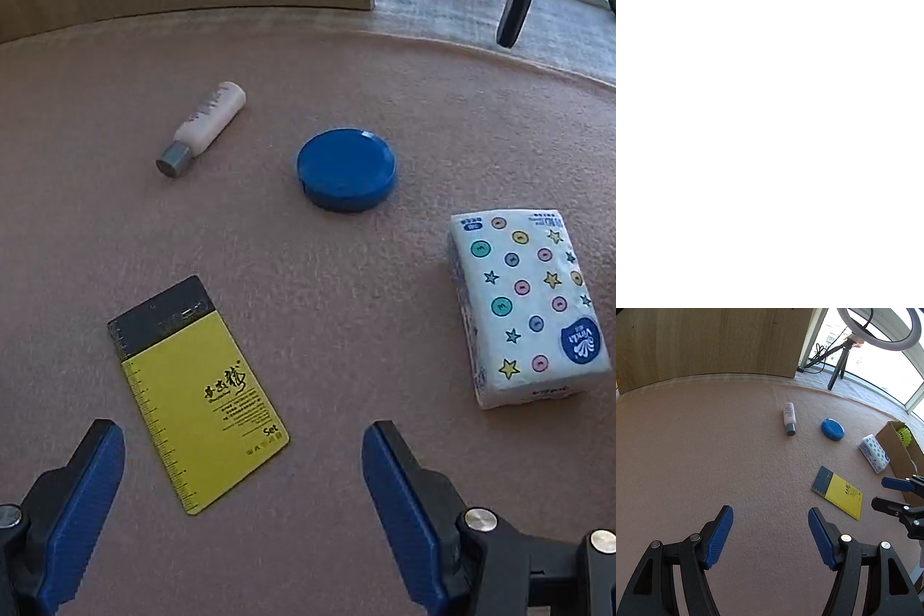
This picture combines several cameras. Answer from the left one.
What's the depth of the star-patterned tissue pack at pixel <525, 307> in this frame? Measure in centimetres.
14.2 centimetres
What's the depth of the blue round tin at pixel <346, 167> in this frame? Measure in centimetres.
21.1 centimetres
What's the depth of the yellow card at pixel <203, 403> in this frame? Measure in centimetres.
18.5 centimetres
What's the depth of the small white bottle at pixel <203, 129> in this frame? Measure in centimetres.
24.6 centimetres
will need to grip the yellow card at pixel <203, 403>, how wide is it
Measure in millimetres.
51 millimetres
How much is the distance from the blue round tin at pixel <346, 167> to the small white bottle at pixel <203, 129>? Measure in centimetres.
8.8 centimetres
